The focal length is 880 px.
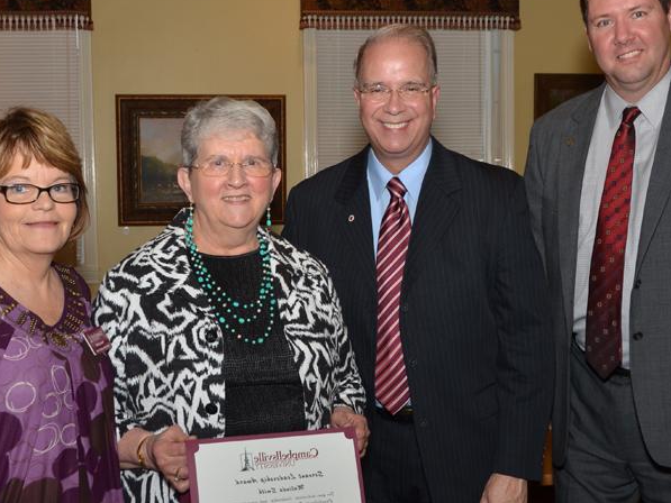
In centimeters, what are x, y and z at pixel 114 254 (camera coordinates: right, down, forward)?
(-155, 2, 620)

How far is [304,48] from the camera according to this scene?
6207 millimetres

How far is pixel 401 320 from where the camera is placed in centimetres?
226

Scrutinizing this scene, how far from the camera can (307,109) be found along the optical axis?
6.22 m

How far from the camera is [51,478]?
176cm

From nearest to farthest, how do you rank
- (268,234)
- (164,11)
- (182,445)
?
(182,445) → (268,234) → (164,11)

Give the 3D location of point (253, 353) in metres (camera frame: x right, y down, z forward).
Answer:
(-0.18, 0.23, 1.99)

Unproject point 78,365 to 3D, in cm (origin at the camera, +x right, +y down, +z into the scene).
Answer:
(-54, 24, 184)

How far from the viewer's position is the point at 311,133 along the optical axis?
6.24m

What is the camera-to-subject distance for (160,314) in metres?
1.95

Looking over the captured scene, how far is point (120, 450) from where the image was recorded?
1.96 metres

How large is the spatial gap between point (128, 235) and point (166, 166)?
55 centimetres

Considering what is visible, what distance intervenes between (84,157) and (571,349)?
444 cm

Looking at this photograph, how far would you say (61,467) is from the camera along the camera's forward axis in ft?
5.82

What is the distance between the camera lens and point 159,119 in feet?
20.1

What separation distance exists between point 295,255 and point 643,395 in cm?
100

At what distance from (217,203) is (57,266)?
40cm

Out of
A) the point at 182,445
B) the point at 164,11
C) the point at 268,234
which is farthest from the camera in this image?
the point at 164,11

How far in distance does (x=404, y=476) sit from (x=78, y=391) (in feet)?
2.98

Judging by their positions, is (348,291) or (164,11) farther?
(164,11)

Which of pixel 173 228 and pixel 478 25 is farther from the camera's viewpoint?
pixel 478 25

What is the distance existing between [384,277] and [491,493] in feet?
2.02

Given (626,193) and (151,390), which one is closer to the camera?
(151,390)
